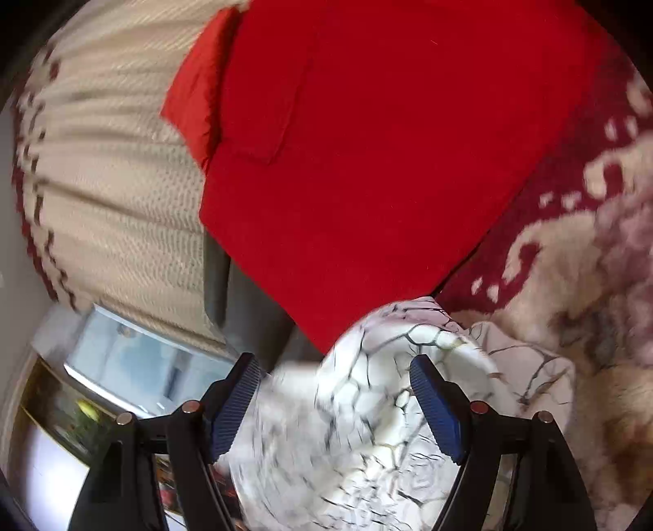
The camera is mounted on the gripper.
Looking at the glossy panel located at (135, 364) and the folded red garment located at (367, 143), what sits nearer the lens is the folded red garment.
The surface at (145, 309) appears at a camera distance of 108 centimeters.
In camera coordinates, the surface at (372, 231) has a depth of 33 centimeters.
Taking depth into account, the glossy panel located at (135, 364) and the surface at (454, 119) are 152 centimeters apart.
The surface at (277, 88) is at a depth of 29 centimeters.
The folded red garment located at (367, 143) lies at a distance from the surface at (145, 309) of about 136 centimeters.
